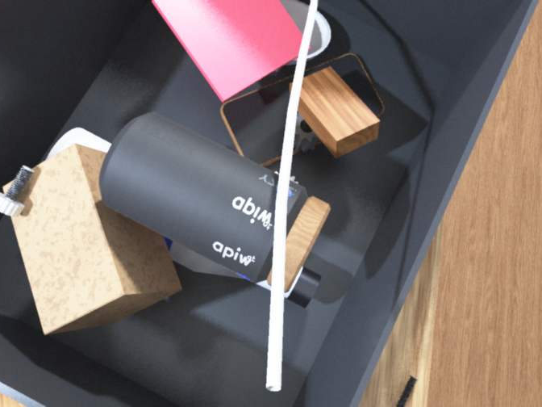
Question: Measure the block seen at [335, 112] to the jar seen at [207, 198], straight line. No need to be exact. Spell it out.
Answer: one hundred seventy-three millimetres

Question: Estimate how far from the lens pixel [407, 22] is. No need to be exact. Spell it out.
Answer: four hundred eighty-two millimetres

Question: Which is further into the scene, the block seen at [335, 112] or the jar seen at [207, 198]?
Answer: the block

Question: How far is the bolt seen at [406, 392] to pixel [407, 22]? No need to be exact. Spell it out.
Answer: three hundred thirty-one millimetres

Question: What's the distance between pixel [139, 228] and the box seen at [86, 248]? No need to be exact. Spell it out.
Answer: forty-three millimetres

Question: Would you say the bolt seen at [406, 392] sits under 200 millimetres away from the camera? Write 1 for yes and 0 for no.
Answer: 0

